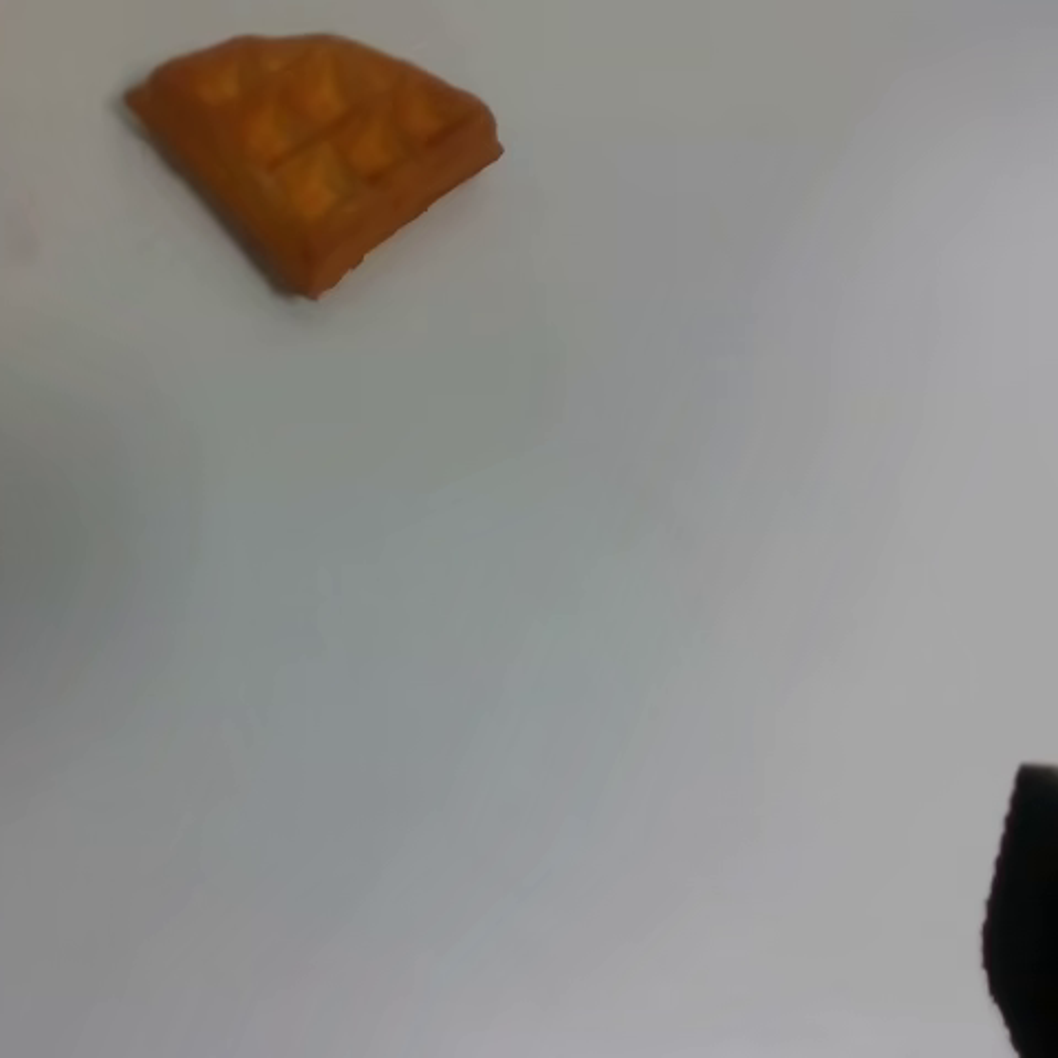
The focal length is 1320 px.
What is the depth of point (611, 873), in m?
0.395
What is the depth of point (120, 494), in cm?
39.5
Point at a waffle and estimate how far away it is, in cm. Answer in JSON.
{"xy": [314, 144], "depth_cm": 40.2}
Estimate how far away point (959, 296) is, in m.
0.468
